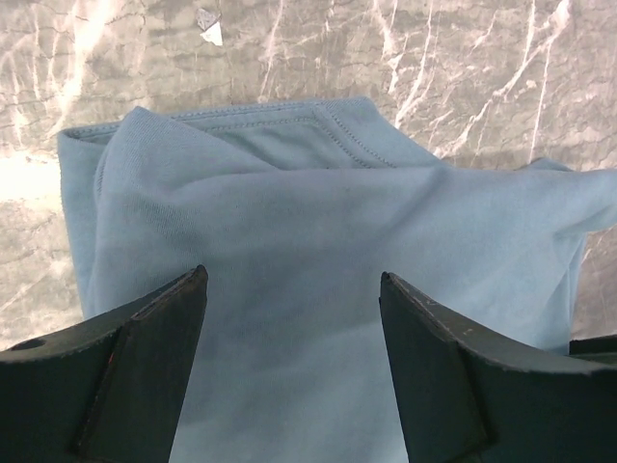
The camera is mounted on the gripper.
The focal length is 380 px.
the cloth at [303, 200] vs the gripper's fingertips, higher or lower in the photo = higher
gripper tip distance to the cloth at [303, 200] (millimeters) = 38
